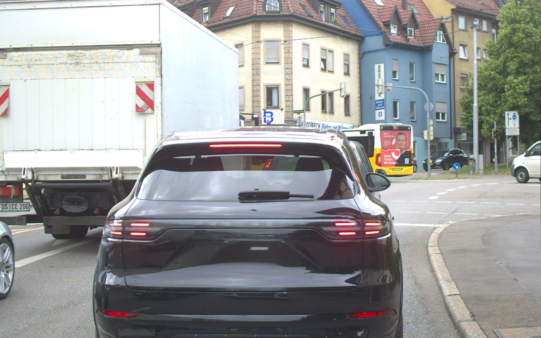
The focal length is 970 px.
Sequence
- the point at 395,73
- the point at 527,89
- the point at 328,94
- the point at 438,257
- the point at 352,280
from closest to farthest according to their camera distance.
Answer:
1. the point at 352,280
2. the point at 438,257
3. the point at 527,89
4. the point at 328,94
5. the point at 395,73

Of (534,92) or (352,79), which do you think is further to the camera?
(352,79)

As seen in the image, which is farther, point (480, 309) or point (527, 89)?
point (527, 89)

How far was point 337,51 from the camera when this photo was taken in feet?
244

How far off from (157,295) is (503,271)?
6117mm

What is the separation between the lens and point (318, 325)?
5.61 meters

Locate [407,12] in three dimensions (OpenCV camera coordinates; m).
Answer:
(11.34, -12.46, 79.02)

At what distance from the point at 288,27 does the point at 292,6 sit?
1.50 metres

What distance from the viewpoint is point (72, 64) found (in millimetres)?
13310

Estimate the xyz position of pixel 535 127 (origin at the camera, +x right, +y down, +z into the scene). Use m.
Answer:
(17.86, -2.56, 64.59)

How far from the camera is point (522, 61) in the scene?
63855 mm

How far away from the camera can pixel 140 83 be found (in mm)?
13207

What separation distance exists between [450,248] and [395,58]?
215 ft

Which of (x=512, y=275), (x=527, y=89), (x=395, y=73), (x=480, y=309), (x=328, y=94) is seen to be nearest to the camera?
(x=480, y=309)

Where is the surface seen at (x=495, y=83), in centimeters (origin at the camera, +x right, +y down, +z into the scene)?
(1571, -563, 6689)

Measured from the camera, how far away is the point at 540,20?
6492 centimetres

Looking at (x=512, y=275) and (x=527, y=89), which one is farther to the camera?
(x=527, y=89)

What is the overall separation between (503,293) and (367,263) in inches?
160

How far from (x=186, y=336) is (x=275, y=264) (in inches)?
25.7

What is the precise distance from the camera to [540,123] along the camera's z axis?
212 ft

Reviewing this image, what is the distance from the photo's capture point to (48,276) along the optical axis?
1145 cm

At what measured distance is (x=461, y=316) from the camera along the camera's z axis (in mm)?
8289

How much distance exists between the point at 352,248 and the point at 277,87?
6907 cm
